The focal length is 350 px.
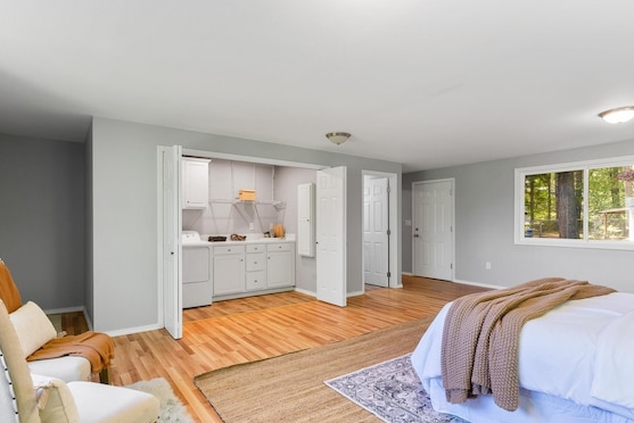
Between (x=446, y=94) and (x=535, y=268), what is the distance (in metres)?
4.14

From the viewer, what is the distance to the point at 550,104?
3.32 metres

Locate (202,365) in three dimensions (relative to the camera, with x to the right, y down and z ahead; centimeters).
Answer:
(-99, 134, 296)

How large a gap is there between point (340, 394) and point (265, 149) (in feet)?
11.0

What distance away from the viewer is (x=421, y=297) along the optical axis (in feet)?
18.3

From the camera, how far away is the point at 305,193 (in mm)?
5802

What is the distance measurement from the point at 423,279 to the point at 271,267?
11.0 feet

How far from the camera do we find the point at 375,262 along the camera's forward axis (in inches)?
264

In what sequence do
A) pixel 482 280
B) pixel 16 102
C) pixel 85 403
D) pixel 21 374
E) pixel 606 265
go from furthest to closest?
pixel 482 280
pixel 606 265
pixel 16 102
pixel 85 403
pixel 21 374

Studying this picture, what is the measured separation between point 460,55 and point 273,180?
4711 millimetres

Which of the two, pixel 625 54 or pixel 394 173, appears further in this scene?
pixel 394 173

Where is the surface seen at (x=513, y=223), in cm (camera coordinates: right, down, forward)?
(342, 21, 601)

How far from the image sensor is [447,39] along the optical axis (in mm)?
2134

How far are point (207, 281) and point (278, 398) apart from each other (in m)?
2.97

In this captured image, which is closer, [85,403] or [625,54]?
[85,403]

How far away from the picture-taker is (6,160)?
14.7 feet

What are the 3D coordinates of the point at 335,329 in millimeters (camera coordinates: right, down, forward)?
(212, 1361, 3962)

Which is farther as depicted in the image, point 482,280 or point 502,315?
point 482,280

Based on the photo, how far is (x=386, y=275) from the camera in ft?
21.1

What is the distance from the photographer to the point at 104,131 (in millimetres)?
3700

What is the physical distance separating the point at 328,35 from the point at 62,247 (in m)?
4.74

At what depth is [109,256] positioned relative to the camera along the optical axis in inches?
145

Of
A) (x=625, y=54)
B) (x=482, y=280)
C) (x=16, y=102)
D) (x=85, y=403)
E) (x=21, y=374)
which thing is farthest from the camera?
(x=482, y=280)
